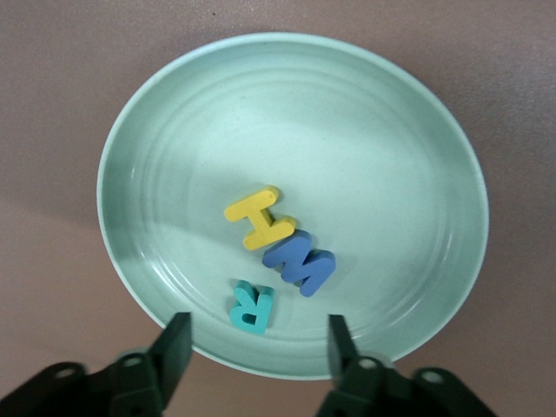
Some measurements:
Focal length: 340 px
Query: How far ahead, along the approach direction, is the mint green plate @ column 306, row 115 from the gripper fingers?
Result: Around 0.010 m
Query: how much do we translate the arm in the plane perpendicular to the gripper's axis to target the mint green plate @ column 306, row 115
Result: Right: 0.023 m, then up: 0.109 m
